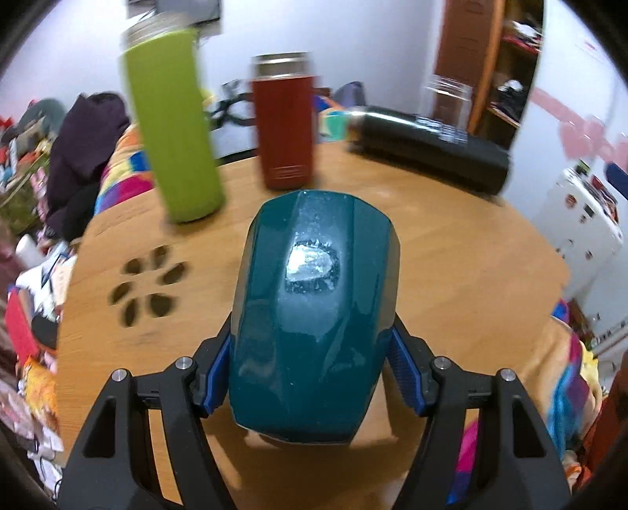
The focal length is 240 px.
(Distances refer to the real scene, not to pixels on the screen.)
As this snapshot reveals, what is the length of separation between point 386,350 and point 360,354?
21 mm

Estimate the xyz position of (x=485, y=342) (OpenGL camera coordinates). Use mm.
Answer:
(111, -58, -121)

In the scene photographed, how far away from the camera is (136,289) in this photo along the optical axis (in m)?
0.15

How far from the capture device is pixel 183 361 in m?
0.07

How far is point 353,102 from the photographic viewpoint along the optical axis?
1486 mm

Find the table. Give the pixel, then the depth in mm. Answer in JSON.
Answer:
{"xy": [451, 267], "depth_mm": 163}

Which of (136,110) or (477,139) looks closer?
(136,110)

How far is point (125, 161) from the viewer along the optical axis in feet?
1.50

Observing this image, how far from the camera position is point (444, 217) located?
7.99 inches

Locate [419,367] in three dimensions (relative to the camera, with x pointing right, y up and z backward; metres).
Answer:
(0.037, -0.039, -0.072)

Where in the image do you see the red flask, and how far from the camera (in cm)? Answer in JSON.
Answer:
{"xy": [283, 122], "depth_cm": 17.4}

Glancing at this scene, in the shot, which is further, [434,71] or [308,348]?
[434,71]

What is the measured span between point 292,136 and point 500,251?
21.5cm

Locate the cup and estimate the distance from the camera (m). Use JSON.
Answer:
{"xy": [314, 314], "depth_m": 0.072}

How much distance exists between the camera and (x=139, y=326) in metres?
0.13

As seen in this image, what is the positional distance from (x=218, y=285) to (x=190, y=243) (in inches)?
2.13

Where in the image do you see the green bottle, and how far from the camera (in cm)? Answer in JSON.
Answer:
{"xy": [173, 130], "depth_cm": 13.8}

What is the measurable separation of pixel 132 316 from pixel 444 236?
254 millimetres

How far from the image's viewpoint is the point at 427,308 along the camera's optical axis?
14.0 cm

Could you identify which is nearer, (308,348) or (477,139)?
(308,348)

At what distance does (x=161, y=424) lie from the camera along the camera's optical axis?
3.48 inches
